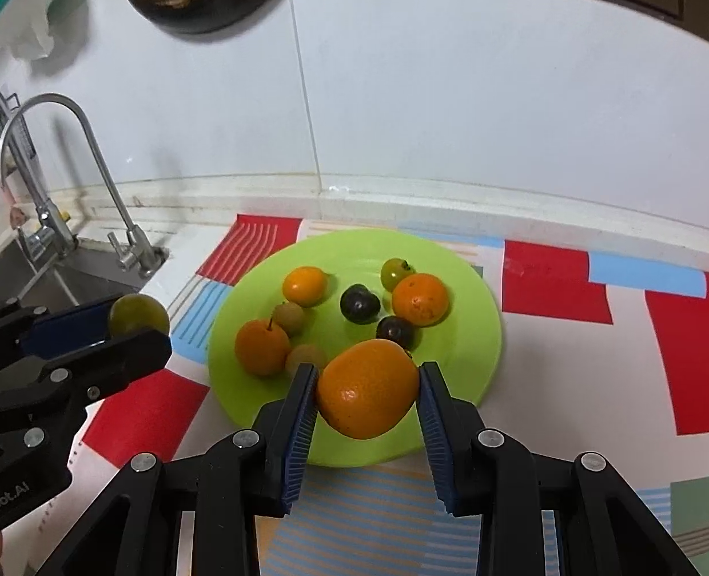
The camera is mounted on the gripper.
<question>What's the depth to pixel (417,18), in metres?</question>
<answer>0.208</answer>
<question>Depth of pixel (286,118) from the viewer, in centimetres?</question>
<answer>30.5</answer>
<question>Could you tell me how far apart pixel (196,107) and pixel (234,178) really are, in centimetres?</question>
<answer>9.5</answer>
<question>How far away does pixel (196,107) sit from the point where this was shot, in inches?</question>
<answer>12.6</answer>
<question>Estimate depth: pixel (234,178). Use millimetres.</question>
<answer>376</answer>
